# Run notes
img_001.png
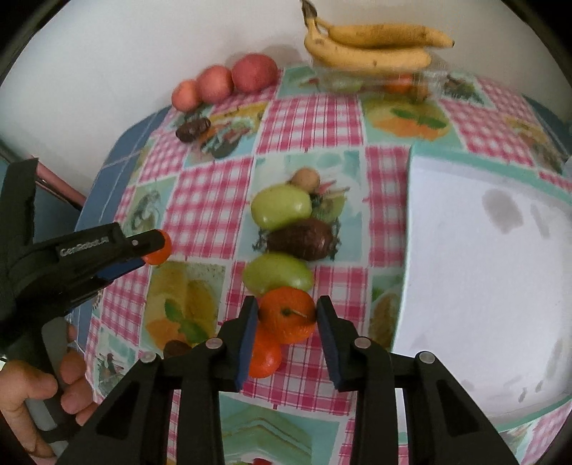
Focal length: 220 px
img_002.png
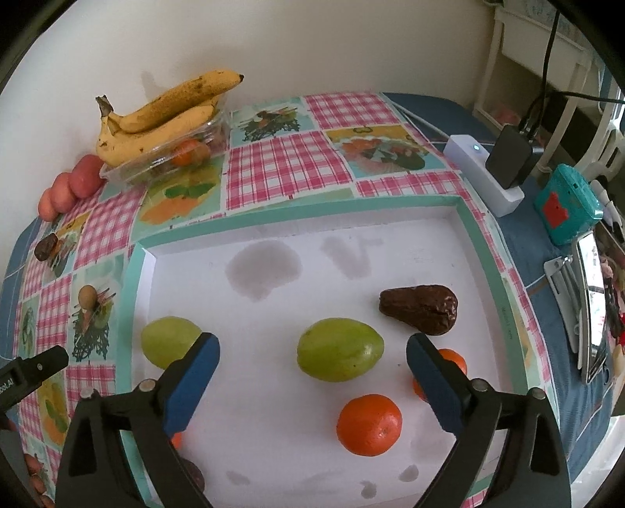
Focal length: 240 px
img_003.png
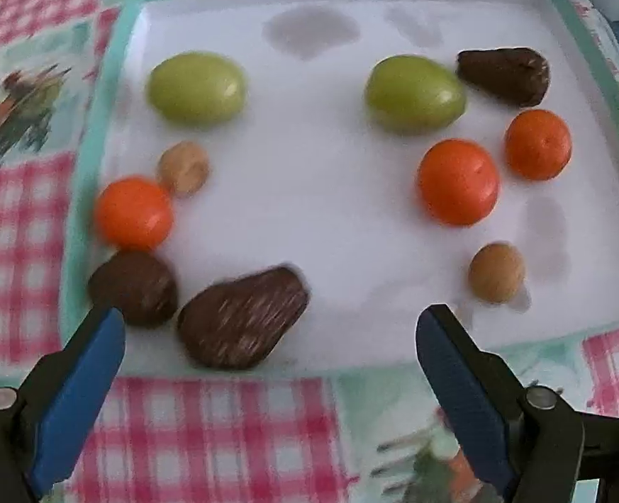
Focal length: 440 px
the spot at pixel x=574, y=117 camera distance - 21.9 cm
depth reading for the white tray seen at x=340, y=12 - 24.8 cm
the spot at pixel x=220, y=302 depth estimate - 16.3 cm
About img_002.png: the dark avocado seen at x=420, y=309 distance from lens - 13.8 cm
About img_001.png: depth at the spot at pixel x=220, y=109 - 31.8 cm
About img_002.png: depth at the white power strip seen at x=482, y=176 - 20.4 cm
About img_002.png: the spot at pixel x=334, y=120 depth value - 29.0 cm
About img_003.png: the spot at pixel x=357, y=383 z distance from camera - 18.1 cm
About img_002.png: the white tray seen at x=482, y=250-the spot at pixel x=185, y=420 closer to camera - the spot at pixel x=185, y=420
